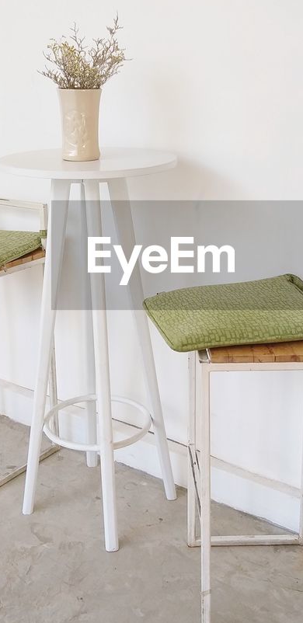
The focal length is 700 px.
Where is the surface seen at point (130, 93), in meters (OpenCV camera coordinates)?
(-0.06, -0.64, 2.00)

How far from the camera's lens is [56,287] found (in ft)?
6.09

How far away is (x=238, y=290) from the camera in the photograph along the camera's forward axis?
170 cm

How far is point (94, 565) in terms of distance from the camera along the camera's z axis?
1.88 m

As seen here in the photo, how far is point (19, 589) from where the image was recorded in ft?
5.88

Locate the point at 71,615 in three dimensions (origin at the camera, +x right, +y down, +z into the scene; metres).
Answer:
(-0.19, 0.71, 1.71)

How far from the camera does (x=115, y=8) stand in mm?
1958

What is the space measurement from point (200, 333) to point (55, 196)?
22.9 inches

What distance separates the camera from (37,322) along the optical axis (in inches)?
98.2

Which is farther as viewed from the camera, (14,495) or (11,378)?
(11,378)

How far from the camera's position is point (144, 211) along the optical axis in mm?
2079

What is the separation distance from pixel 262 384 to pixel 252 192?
21.5 inches

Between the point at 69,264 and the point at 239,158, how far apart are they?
0.73 m

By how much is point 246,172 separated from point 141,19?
0.53 meters

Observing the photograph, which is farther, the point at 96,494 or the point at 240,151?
the point at 96,494

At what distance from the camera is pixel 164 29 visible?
74.2 inches

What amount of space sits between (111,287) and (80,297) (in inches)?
6.8

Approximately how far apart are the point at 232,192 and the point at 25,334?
1024mm

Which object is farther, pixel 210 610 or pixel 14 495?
pixel 14 495

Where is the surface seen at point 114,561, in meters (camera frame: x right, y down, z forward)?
(-0.10, 0.65, 1.89)

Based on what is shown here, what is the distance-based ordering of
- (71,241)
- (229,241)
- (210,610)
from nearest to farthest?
(210,610) < (229,241) < (71,241)

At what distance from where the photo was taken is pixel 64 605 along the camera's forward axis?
68.6 inches

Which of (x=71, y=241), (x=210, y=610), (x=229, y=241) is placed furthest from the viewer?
(x=71, y=241)
